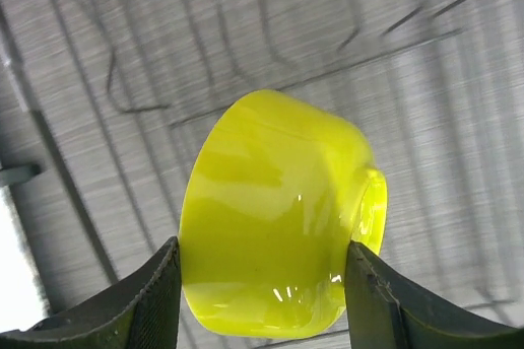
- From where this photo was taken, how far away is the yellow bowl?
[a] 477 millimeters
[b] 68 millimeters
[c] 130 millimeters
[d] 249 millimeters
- [c] 130 millimeters
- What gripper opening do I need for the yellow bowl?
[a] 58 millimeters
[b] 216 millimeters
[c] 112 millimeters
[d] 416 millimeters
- [a] 58 millimeters
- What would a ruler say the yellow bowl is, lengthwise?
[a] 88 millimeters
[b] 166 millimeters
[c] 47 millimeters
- [a] 88 millimeters
